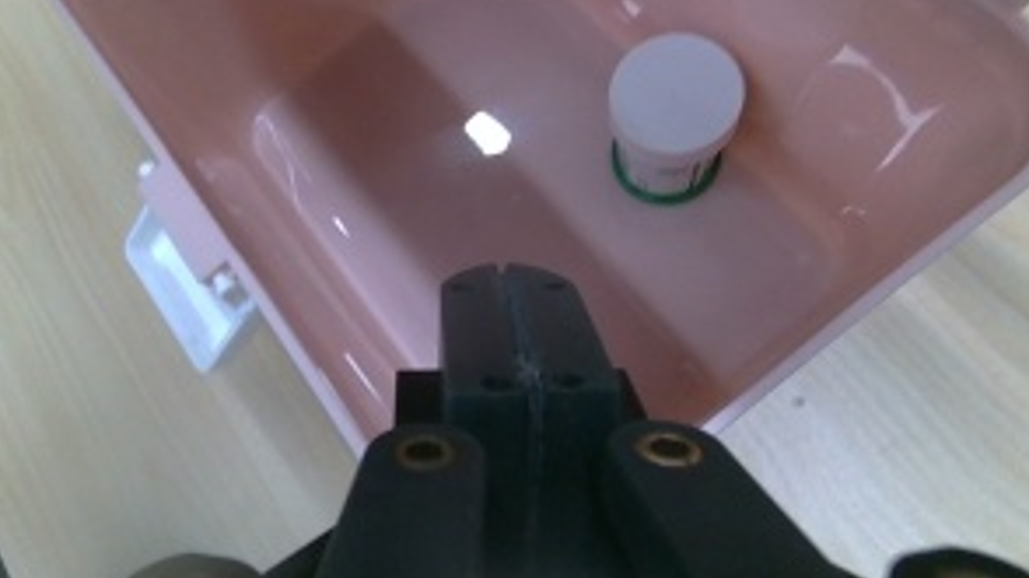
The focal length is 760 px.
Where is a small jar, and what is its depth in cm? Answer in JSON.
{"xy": [673, 113], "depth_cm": 23.1}
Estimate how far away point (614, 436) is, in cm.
7.7
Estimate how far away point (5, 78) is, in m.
0.366
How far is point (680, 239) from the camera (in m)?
0.277
